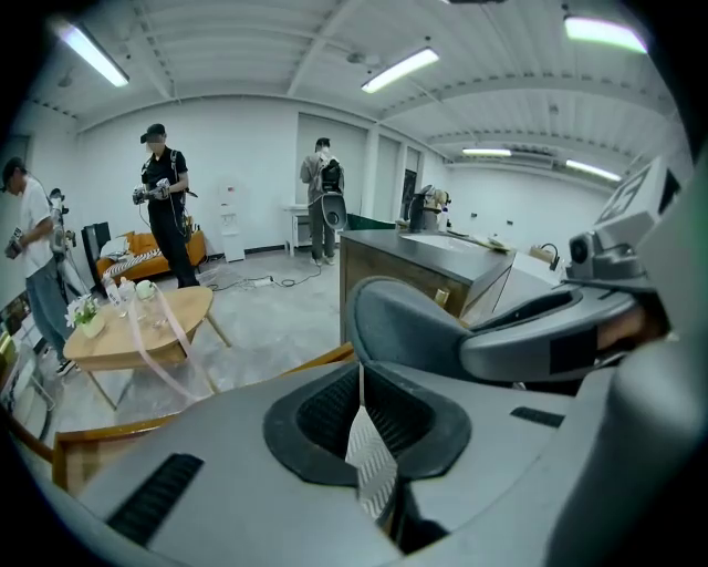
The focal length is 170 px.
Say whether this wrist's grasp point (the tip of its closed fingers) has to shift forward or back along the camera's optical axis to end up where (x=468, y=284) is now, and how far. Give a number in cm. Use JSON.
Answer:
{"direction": "forward", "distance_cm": 15.5}

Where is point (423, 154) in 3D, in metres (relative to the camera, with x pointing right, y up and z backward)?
(1.721, 3.396, -3.653)

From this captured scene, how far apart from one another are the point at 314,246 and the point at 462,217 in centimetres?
459.5

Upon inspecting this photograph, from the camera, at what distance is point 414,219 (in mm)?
745

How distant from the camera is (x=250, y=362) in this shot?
849mm

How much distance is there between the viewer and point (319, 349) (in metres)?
1.016

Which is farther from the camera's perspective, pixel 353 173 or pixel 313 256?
pixel 353 173

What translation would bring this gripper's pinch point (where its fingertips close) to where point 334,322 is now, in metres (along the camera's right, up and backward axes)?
(-0.191, -0.262, -1.154)

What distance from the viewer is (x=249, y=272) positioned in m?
1.903

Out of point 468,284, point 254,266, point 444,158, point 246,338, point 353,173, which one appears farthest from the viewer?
point 444,158

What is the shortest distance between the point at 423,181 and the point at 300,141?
3216mm

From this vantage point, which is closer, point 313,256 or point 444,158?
point 313,256

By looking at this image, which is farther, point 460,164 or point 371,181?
point 460,164

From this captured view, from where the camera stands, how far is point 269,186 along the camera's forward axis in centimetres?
232.4

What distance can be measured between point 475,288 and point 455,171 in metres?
5.787

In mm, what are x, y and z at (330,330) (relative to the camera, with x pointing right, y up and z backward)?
(-204, -353, -1182)

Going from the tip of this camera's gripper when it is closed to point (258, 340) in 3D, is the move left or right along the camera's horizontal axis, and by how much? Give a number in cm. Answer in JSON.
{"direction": "left", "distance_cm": 69.2}

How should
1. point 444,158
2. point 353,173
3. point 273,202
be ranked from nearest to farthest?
point 273,202 < point 353,173 < point 444,158

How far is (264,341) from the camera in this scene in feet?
3.324

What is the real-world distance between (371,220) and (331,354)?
9.677 ft

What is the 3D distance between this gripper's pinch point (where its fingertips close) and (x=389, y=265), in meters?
0.337

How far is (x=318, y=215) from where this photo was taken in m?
1.999

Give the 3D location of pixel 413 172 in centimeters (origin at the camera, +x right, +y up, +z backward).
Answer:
(147.7, 296.6, -392.4)

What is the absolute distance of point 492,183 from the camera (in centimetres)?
342.0

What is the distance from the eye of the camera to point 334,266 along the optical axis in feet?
7.500

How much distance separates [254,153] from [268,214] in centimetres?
101.7

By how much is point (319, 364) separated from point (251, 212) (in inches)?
117.64
